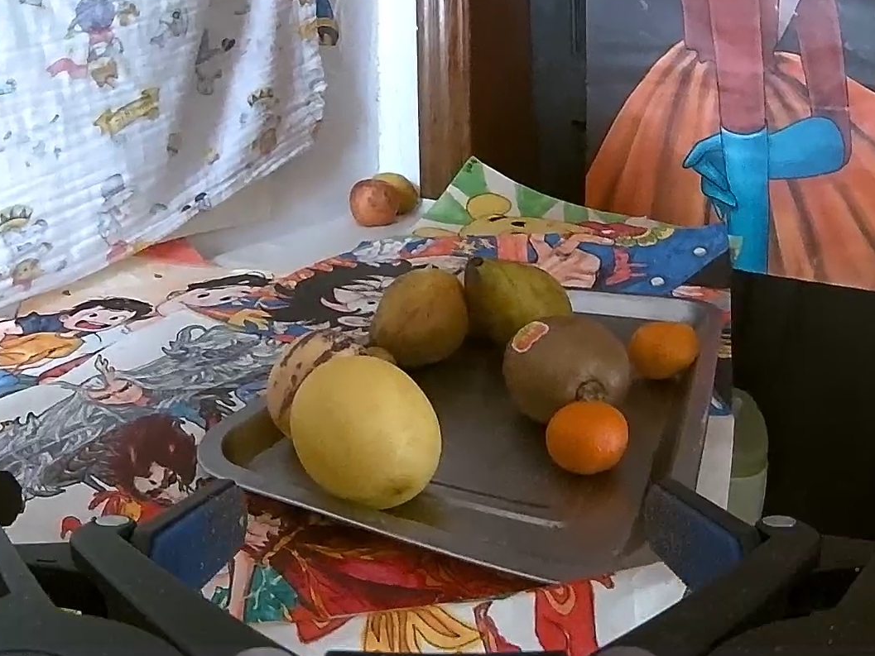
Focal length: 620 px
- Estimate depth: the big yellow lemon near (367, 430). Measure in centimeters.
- The big yellow lemon near (367, 430) sits about 21.3 centimeters away.
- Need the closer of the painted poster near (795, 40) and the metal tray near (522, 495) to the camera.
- Should be the metal tray.
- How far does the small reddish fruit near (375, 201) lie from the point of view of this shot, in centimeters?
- About 74.2 centimeters from the camera.
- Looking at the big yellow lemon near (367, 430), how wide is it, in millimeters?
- Maybe 60 millimeters.
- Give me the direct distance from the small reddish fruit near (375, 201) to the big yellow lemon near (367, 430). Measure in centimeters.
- Roughly 56.8 centimeters.
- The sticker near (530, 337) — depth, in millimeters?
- Looks like 282 millimeters.
